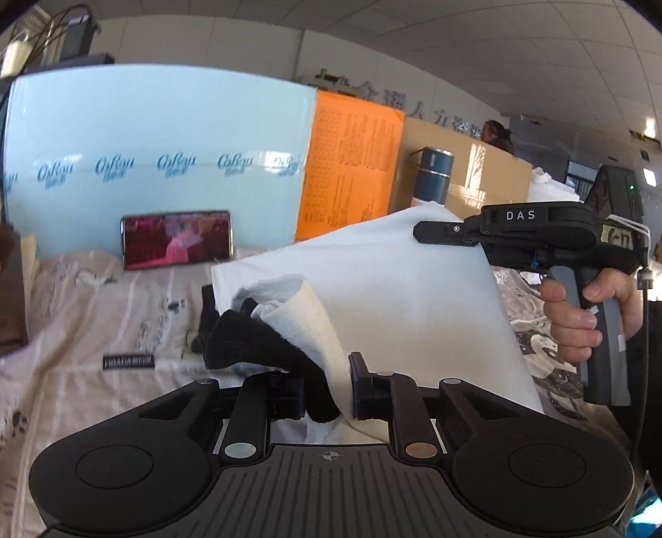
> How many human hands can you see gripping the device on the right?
One hand
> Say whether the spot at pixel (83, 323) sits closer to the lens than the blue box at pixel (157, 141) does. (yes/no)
Yes
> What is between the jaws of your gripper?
Black and white fabric
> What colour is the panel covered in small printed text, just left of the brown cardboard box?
The panel is orange.
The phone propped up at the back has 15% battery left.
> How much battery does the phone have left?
15%
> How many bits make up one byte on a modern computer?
Eight bits
